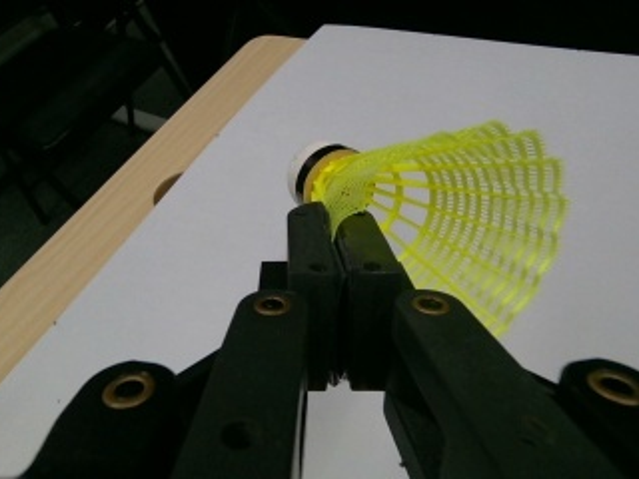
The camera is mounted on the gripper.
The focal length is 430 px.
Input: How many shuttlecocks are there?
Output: Just one.
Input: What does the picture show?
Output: A black gripper is holding a yellow shuttlecock above a white surface on a wooden table.
Input: Give an estimate of the distance between the yellow shuttlecock at (462,224) and the spot at pixel (288,320). In inches, please. Just the number.
Output: 3.5
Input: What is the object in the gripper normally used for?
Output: It is hit back and forth with rackets in badminton.
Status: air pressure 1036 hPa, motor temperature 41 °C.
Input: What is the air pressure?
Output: 1036 hPa.
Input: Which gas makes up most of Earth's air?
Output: Nitrogen.
